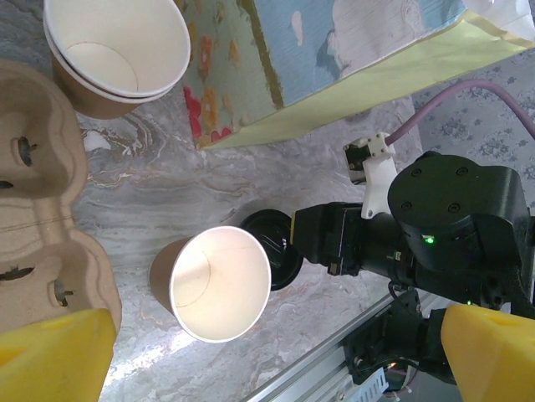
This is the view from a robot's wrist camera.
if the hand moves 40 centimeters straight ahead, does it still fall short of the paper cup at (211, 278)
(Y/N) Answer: N
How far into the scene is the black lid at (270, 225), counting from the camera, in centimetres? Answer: 37.9
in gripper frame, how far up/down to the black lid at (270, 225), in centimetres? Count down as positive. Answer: 11.7
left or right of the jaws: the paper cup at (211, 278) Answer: left
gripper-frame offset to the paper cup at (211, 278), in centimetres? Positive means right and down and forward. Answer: [-6.6, 14.4, 20.0]
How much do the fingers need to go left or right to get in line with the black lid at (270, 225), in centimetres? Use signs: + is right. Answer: -0.6
